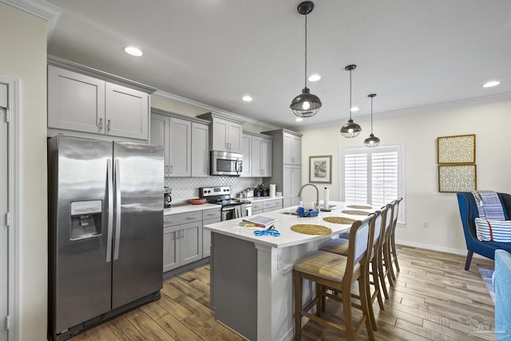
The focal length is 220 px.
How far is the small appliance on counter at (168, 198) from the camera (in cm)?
349.0
